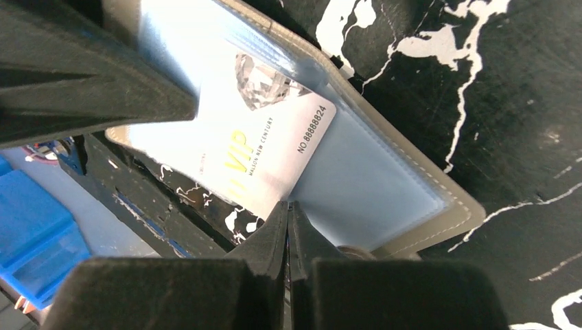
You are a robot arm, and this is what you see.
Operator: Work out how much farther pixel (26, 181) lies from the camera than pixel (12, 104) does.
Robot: 380 millimeters
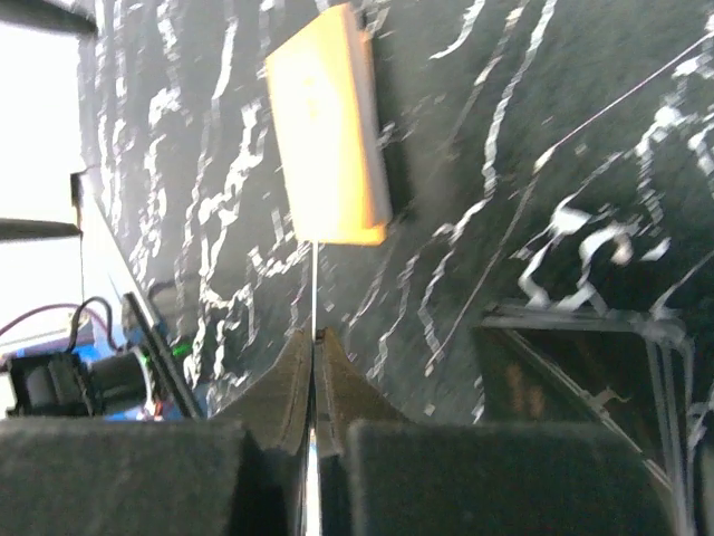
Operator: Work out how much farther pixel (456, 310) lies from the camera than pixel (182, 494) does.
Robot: 153 millimeters
